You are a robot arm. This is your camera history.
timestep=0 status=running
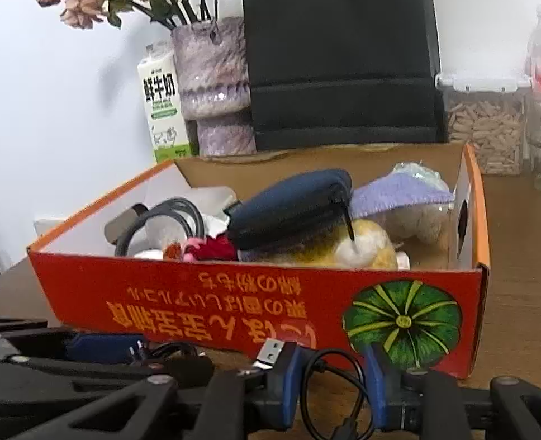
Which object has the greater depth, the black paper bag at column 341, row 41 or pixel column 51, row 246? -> The black paper bag at column 341, row 41
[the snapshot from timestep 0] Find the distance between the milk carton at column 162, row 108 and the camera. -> About 0.684 m
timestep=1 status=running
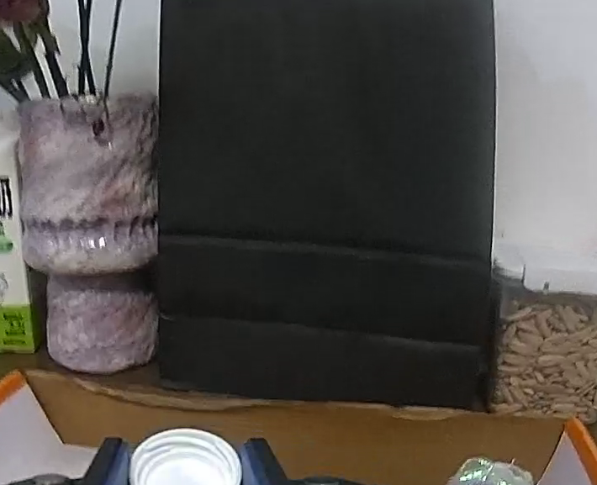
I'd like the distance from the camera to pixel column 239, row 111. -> About 0.459 m
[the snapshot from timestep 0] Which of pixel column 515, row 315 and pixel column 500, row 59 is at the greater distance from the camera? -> Pixel column 500, row 59
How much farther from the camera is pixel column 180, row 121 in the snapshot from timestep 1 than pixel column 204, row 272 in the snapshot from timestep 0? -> 0.245 m
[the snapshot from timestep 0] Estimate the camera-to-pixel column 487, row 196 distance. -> About 0.412 m
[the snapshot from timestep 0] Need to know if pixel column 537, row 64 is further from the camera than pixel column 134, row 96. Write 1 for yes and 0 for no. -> 0
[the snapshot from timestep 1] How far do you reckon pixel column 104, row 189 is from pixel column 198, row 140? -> About 0.089 m
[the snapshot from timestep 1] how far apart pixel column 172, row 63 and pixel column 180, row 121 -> About 0.045 m
